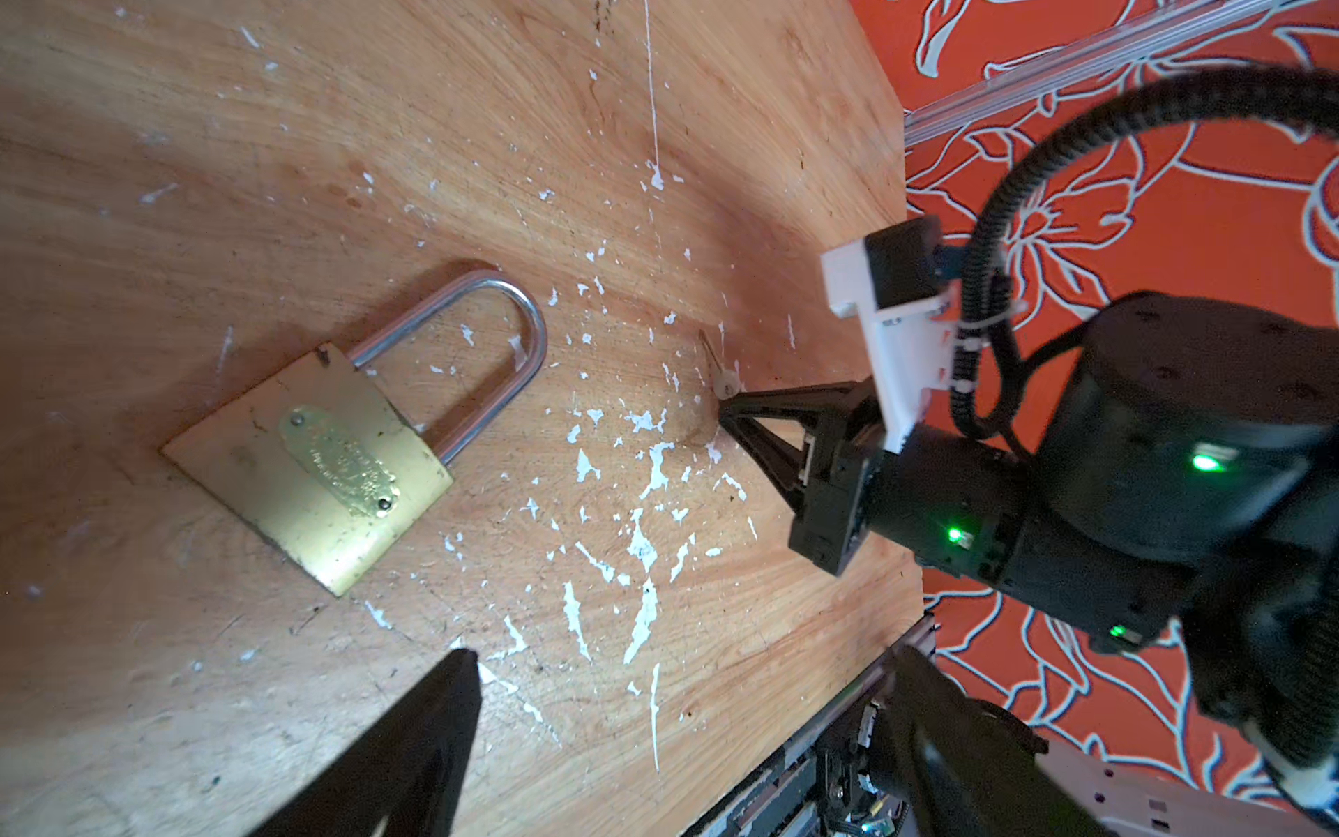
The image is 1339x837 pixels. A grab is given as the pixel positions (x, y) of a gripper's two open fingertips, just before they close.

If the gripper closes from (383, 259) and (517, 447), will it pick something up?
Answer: Yes

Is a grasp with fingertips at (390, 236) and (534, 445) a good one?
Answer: Yes

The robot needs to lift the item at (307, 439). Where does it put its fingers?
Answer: [[343, 303], [483, 469]]

